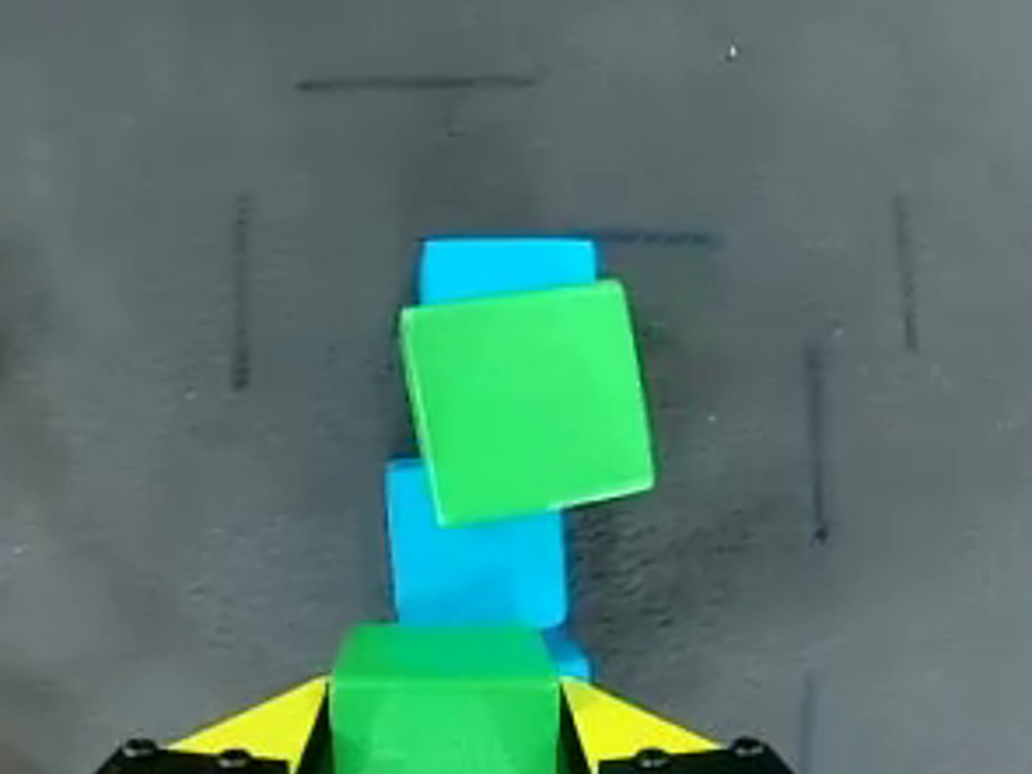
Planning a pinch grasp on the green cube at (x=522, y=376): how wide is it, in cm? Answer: 3.0 centimetres.
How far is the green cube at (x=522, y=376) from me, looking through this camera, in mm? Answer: 96 millimetres.
